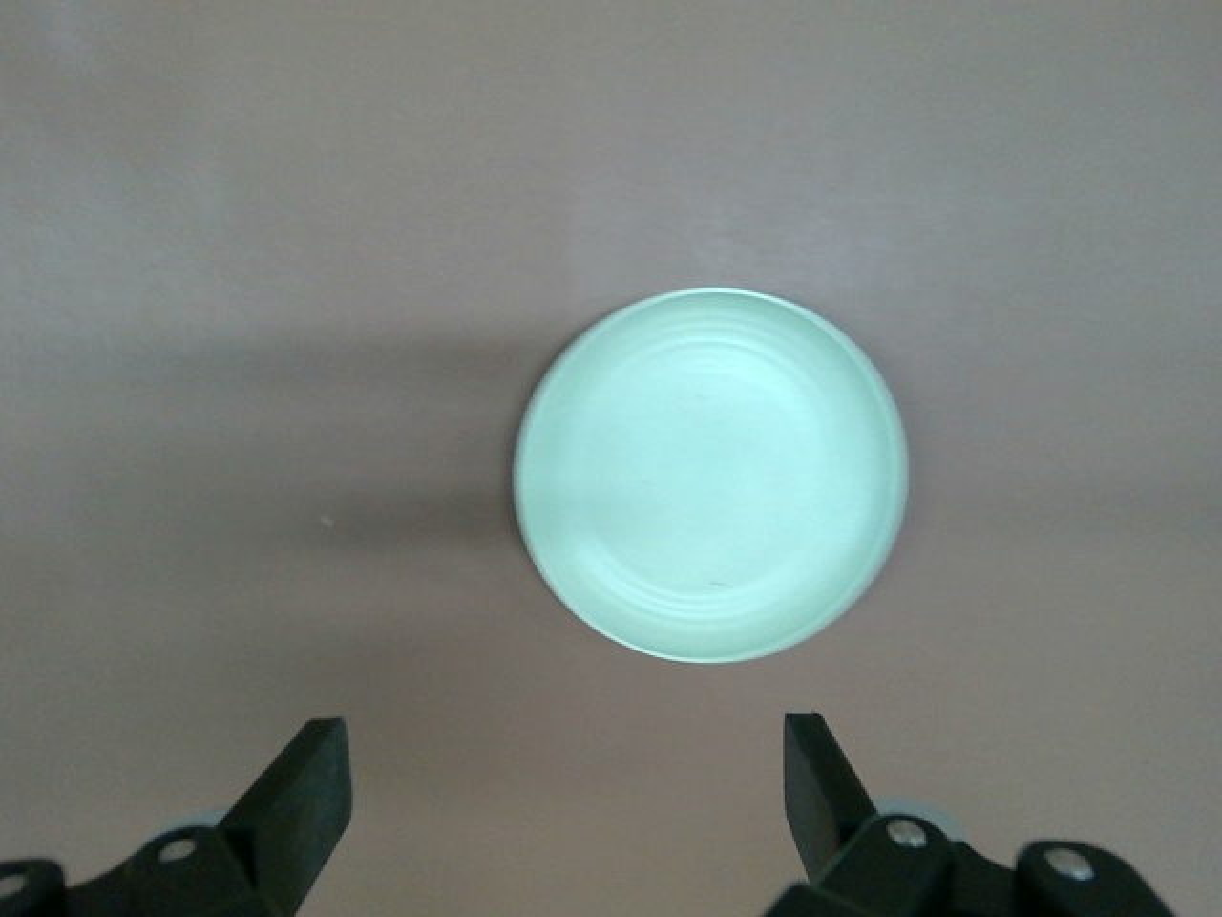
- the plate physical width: 9 inches
